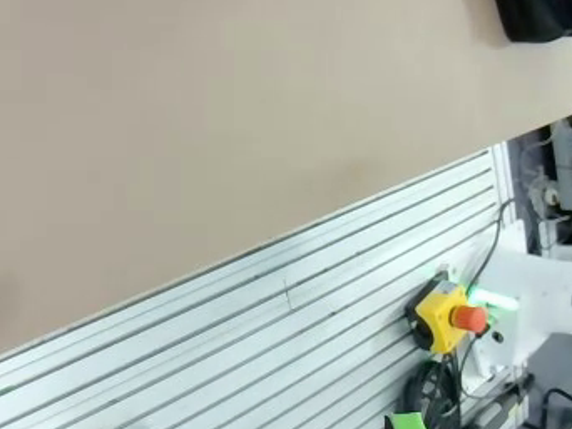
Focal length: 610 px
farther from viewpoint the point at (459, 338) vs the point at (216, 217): point at (459, 338)
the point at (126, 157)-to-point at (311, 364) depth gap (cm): 32.1
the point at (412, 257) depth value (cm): 86.8
